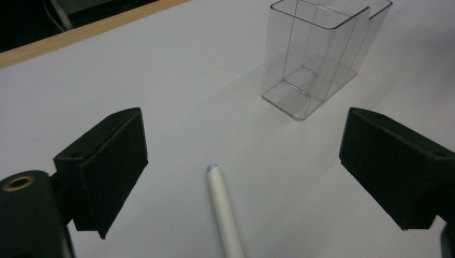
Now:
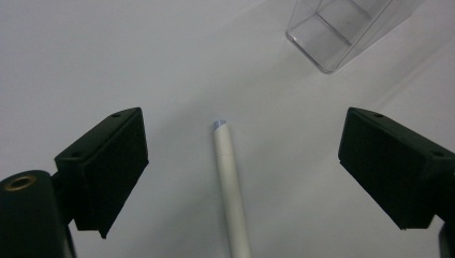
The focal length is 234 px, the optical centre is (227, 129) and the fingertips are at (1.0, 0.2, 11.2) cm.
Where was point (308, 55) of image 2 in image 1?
[281, 109]
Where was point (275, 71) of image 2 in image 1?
[256, 123]
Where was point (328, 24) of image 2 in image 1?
[294, 86]
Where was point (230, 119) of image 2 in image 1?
[221, 164]
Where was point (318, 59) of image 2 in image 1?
[290, 110]
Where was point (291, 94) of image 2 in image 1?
[272, 139]
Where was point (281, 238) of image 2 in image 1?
out of view
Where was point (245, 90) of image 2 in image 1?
[232, 140]
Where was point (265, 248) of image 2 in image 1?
out of view
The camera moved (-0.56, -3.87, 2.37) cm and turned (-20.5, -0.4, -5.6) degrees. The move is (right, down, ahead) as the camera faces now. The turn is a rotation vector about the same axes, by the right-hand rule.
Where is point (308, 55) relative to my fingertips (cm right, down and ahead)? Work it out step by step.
Same point in image 1: (281, 109)
Lens distortion: small
Without the rotation = (281, 109) rotated by (20.5, 0.4, 5.6) degrees = (294, 24)
Parallax in y = 24 - 55 = -31 px
Pixels from centre = 24 - 129 = -105 px
Depth = (focal length · move down - pixels from centre · move ahead) / parallax = (234 · (-3.87) - (-105) · 2.37) / (-31) = (-905.58 - (-248.85)) / (-31) = -656.73 / (-31) = 21.2 cm
Right of the camera = (x - centre x) · depth / focal length = (308 - 227) · 21.2 / 234 = 7.3 cm
Down from the camera = (y - centre y) · depth / focal length = (55 - 129) · 21.2 / 234 = -6.7 cm
Offset = (right, down, depth) - fingertips = (7.3, -6.7, 21.2) - (1.0, 0.2, 11.2) = (6.3, -6.9, 10.0) cm
Between the fingers? no
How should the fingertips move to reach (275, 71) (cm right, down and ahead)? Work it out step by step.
Same point in image 1: (256, 123)
Lens distortion: small
Without the rotation = (256, 123) rotated by (20.5, 0.4, 5.6) degrees = (265, 38)
Parallax in y = 38 - 71 = -33 px
Pixels from centre = 38 - 129 = -91 px
Depth = (focal length · move down - pixels from centre · move ahead) / parallax = (234 · (-3.87) - (-91) · 2.37) / (-33) = (-905.58 - (-215.67)) / (-33) = -689.91 / (-33) = 20.9 cm
Right of the camera = (x - centre x) · depth / focal length = (275 - 227) · 20.9 / 234 = 4.3 cm
Down from the camera = (y - centre y) · depth / focal length = (71 - 129) · 20.9 / 234 = -5.2 cm
Offset = (right, down, depth) - fingertips = (4.3, -5.2, 20.9) - (1.0, 0.2, 11.2) = (3.3, -5.4, 9.7) cm
Between the fingers? no
